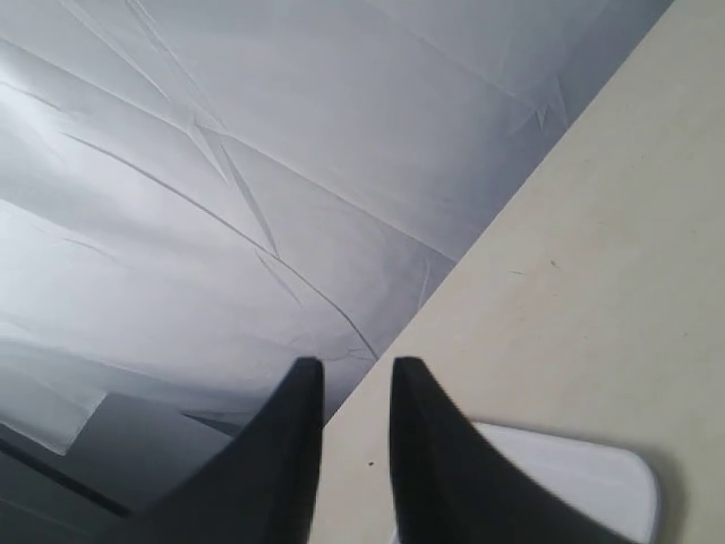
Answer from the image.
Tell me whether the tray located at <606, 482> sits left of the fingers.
nope
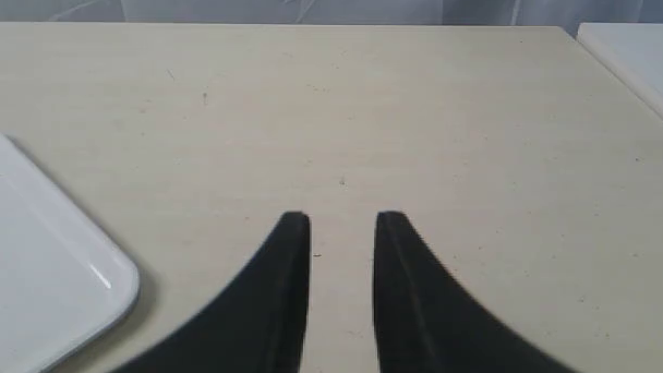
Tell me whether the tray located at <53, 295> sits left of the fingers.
yep
